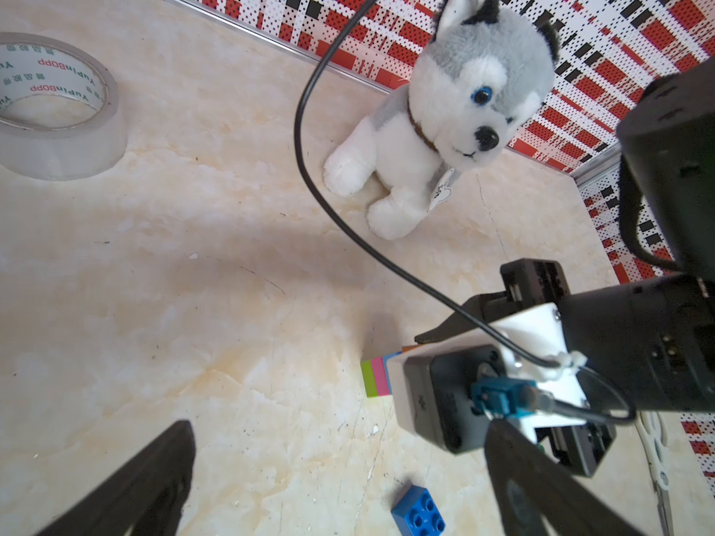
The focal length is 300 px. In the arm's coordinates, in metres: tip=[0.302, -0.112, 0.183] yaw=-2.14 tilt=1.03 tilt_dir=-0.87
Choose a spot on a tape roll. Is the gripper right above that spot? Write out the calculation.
Tape roll: pixel (1, 68)
Where the gripper would land: (241, 436)
Gap right in the picture ≈ -0.218 m
Gap up in the picture ≈ 0.232 m
Picture right, in the arm's axes = (cos(yaw), sin(yaw)) = (cos(-2.14), sin(-2.14)) = (-0.539, -0.842)
Picture up, in the arm's axes = (-sin(yaw), cos(yaw)) = (0.842, -0.539)
Move = gap right · picture right + gap up · picture up = -0.218 · (-0.539, -0.842) + 0.232 · (0.842, -0.539) = (0.313, 0.059) m
New position = tip + move = (0.302, -0.112) + (0.313, 0.059) = (0.615, -0.053) m
Distance to move = √(0.313² + 0.059²) = 0.319 m
Lined up (within 0.02 m)? 0.319 ≥ 0.02, so no
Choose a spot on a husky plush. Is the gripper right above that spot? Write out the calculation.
Husky plush: pixel (442, 125)
Where the gripper would land: (241, 436)
Gap right in the picture ≈ 0.113 m
Gap up in the picture ≈ 0.221 m
Picture right, in the arm's axes = (cos(yaw), sin(yaw)) = (cos(-2.14), sin(-2.14)) = (-0.539, -0.842)
Picture up, in the arm's axes = (-sin(yaw), cos(yaw)) = (0.842, -0.539)
Move = gap right · picture right + gap up · picture up = 0.113 · (-0.539, -0.842) + 0.221 · (0.842, -0.539) = (0.125, -0.214) m
New position = tip + move = (0.302, -0.112) + (0.125, -0.214) = (0.427, -0.326) m
Distance to move = √(0.125² + (-0.214)²) = 0.248 m
Lined up (within 0.02 m)? 0.248 ≥ 0.02, so no
